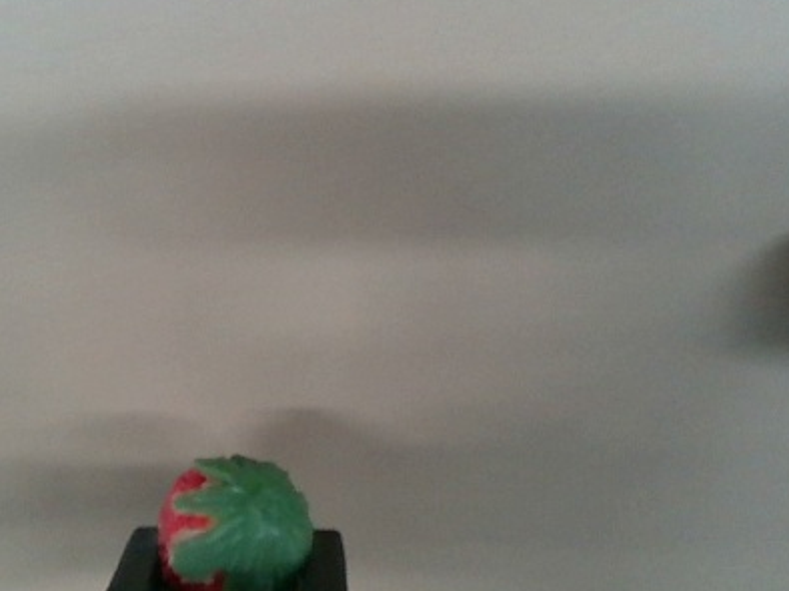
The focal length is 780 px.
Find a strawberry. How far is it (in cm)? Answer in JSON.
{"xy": [235, 529], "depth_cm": 13.2}
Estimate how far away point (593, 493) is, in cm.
18.7
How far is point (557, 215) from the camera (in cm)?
16.7
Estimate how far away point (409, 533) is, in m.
0.190
